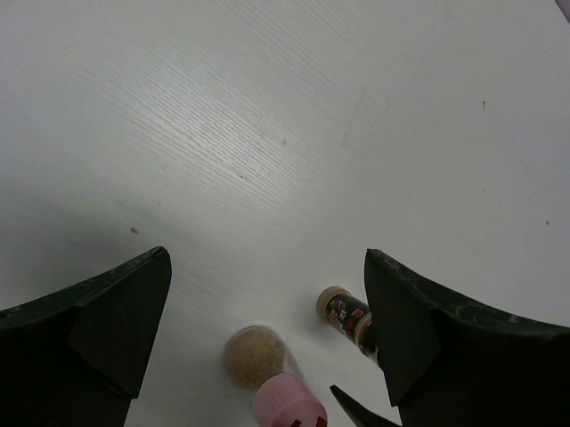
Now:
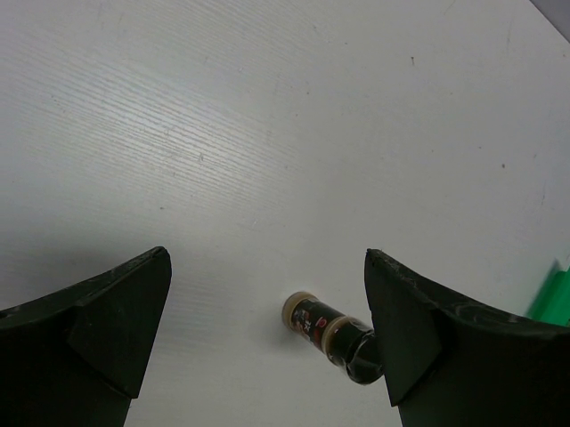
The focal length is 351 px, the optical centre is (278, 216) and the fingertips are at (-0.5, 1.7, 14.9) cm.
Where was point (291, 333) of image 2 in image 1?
[323, 322]
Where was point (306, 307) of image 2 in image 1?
[343, 299]
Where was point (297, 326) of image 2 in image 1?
[331, 315]
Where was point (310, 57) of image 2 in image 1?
[395, 79]
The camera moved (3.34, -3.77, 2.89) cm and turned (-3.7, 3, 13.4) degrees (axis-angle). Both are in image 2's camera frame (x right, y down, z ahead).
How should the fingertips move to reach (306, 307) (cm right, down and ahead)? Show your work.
Match in image 1: (343, 299)
Lens distortion: small
Without the rotation = (343, 299) rotated by (3.7, -3, -13.4) degrees = (338, 260)
Shift in y = 260 − 307 = -47 px
Pixels from centre = 260 − 216 = 44 px
Depth = (focal length × move down − pixels from centre × move ahead) ÷ shift = (351 × (-3.77) − 44 × 2.89) ÷ (-47) = (-1323.27 − 127.16) ÷ (-47) = -1450.43 ÷ (-47) = 30.9 cm
Right of the camera = (x − centre x) × depth ÷ focal length = (306 − 278) × 30.9 ÷ 351 = 2.5 cm
Down from the camera = (y − centre y) × depth ÷ focal length = (307 − 216) × 30.9 ÷ 351 = 8.0 cm
Offset = (right, down, depth) − fingertips = (2.5, 8.0, 30.9) − (-0.5, 1.7, 14.9) = (3.0, 6.3, 16.0) cm
If I closed now, would that point be between the fingertips? no
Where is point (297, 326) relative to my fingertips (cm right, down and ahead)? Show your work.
Match in image 1: (331, 315)
Lens distortion: small
Without the rotation = (331, 315) rotated by (3.7, -3, -13.4) degrees = (330, 278)
Shift in y = 278 − 326 = -48 px
Pixels from centre = 278 − 216 = 62 px
Depth = (focal length × move down − pixels from centre × move ahead) ÷ shift = (351 × (-3.77) − 62 × 2.89) ÷ (-48) = (-1323.27 − 179.18) ÷ (-48) = -1502.45 ÷ (-48) = 31.3 cm
Right of the camera = (x − centre x) × depth ÷ focal length = (297 − 278) × 31.3 ÷ 351 = 1.7 cm
Down from the camera = (y − centre y) × depth ÷ focal length = (326 − 216) × 31.3 ÷ 351 = 9.8 cm
Offset = (right, down, depth) − fingertips = (1.7, 9.8, 31.3) − (-0.5, 1.7, 14.9) = (2.2, 8.1, 16.4) cm
If I closed now, would that point be between the fingertips? no
